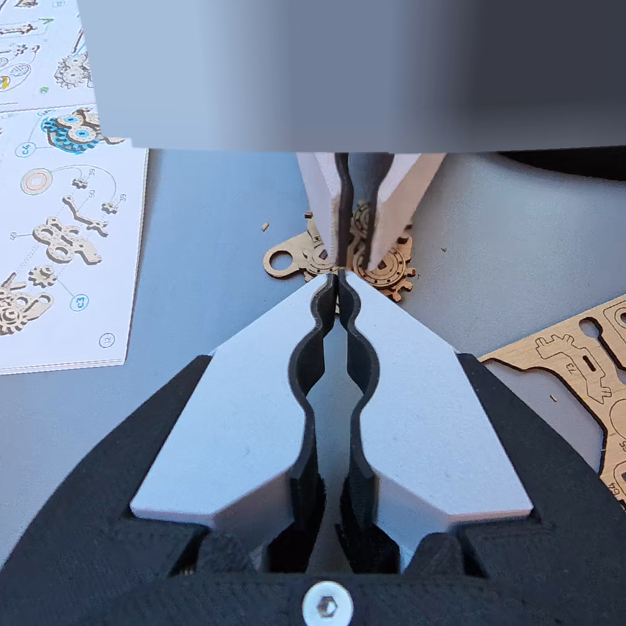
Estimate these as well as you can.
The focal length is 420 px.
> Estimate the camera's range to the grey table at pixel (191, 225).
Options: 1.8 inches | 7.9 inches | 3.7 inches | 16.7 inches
7.9 inches
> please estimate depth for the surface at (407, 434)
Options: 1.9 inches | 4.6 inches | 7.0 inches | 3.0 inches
3.0 inches
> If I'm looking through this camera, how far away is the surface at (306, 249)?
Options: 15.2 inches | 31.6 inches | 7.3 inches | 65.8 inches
7.3 inches
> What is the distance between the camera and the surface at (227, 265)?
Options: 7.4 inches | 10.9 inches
7.4 inches
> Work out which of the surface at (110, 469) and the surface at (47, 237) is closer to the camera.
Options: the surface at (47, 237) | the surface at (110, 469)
the surface at (110, 469)
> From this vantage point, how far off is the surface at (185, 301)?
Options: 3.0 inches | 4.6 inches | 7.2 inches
7.2 inches
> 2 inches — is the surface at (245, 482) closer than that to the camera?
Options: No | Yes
No
